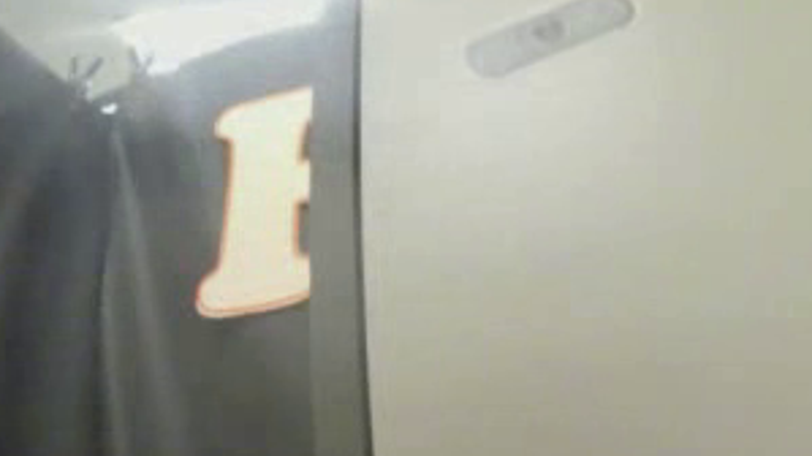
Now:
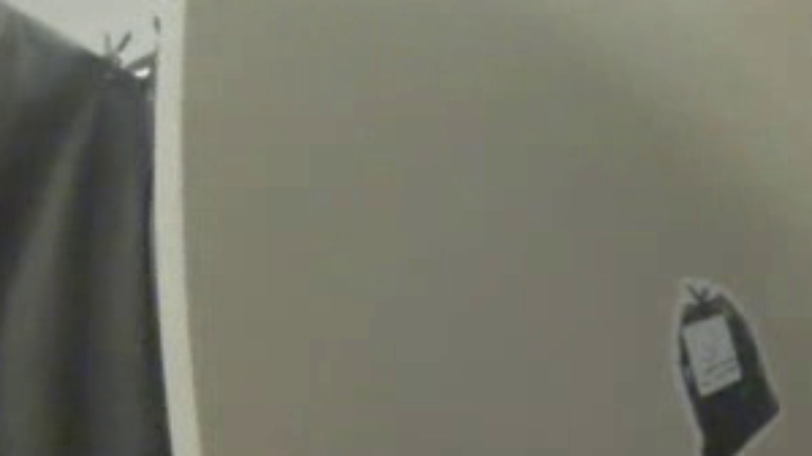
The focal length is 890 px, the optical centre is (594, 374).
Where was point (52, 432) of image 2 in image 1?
out of view
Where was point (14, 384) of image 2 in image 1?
out of view
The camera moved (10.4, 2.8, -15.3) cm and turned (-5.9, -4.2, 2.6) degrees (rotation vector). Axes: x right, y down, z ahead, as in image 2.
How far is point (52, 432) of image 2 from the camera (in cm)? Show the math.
In image 1: out of view, so can't triangulate
Depth by eye ≈ 85.0 cm
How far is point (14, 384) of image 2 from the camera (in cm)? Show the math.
In image 1: out of view, so can't triangulate
Depth by eye ≈ 80.6 cm
